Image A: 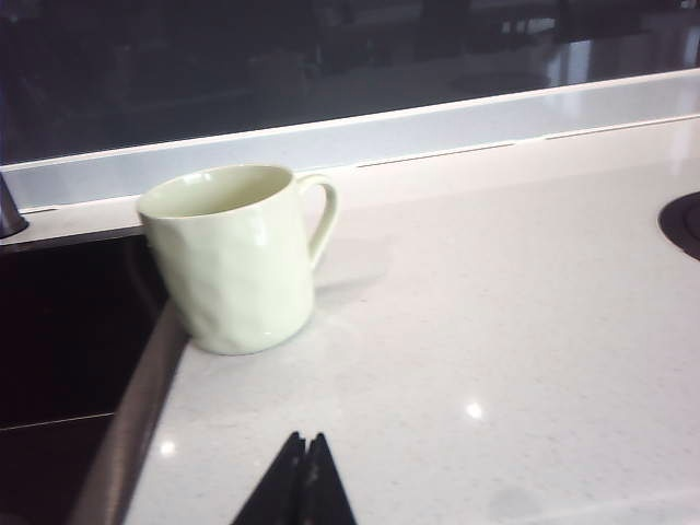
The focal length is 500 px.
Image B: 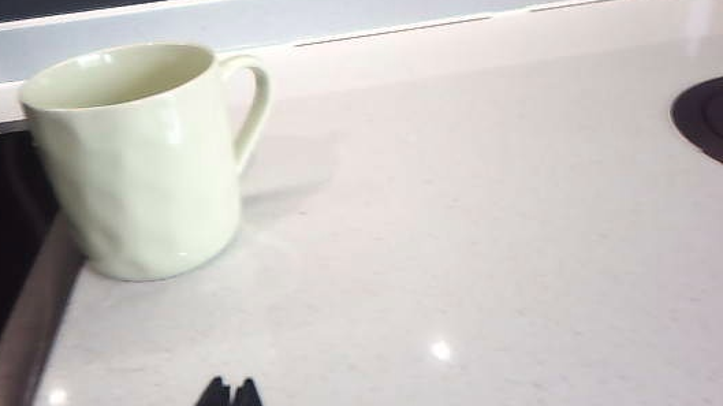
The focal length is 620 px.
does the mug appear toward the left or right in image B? left
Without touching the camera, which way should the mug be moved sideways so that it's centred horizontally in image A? right
